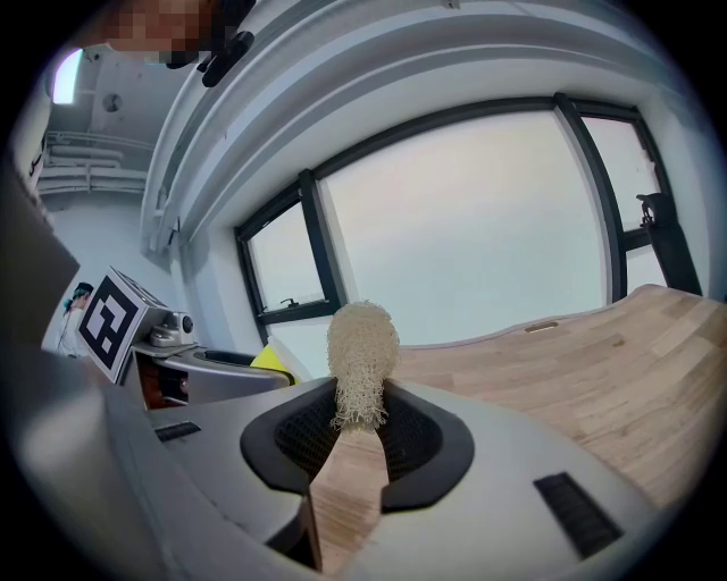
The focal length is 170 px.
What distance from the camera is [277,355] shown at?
0.411 feet

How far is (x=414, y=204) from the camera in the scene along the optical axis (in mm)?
808

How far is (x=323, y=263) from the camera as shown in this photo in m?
0.958

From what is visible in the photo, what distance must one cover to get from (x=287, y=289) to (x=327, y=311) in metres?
0.424

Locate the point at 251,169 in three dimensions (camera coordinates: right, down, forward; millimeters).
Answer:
(-642, -692, 761)

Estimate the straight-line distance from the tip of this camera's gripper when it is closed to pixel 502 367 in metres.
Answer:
0.412

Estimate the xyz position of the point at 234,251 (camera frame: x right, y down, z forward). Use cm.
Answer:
(-111.5, -33.2, 126.0)

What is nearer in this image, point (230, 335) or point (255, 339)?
point (230, 335)

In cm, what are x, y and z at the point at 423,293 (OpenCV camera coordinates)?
(31.5, 2.0, 87.0)

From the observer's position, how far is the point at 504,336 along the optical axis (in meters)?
0.423

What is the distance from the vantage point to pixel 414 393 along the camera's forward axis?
0.253 feet

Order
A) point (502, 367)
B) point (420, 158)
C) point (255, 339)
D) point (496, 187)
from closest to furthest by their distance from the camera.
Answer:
point (502, 367) < point (496, 187) < point (420, 158) < point (255, 339)

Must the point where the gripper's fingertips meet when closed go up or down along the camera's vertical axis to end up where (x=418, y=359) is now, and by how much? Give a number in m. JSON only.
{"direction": "down", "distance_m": 0.156}

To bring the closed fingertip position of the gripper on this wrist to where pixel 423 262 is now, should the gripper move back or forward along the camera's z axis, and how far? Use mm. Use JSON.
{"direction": "forward", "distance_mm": 736}

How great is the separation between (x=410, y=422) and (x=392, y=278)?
875 mm

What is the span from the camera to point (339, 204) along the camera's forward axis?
969mm

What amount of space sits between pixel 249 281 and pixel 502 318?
1804 mm

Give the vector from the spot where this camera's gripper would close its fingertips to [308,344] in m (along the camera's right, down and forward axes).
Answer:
(-0.401, 0.356, 1.102)

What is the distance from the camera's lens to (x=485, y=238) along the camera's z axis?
704mm

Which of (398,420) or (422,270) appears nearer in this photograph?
(398,420)

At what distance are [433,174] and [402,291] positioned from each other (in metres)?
0.638

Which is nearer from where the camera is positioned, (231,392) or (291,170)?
(231,392)

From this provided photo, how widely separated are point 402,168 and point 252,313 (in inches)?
60.26

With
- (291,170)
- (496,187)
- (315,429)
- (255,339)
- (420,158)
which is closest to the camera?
(315,429)

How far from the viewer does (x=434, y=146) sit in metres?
0.701

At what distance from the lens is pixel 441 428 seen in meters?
0.049

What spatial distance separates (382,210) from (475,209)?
477 mm
